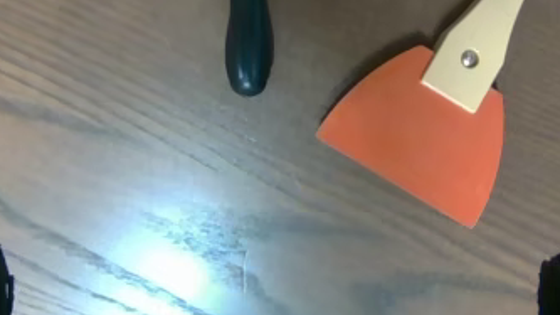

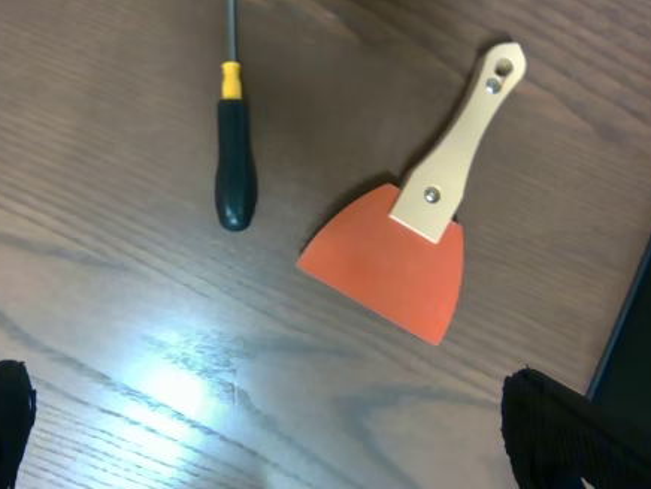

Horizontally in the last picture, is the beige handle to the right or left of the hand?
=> right
